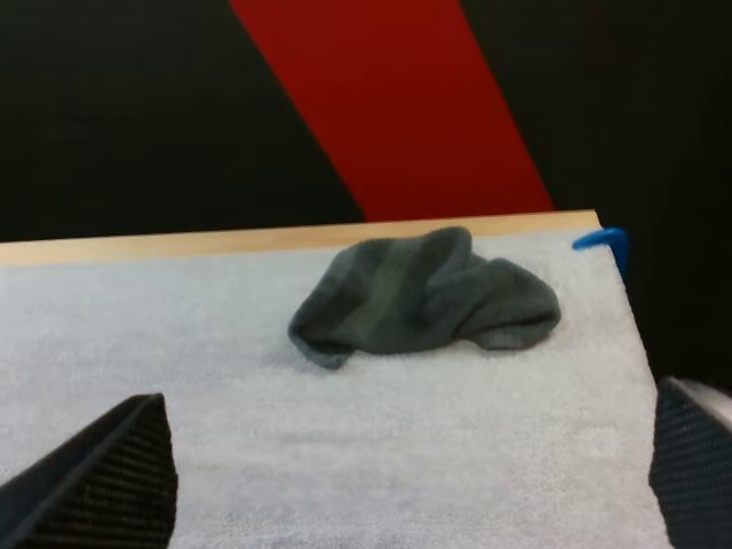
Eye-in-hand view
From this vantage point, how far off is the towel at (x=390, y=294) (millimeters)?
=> 652 millimeters.
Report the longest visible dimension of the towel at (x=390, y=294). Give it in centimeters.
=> Approximately 22 centimeters.
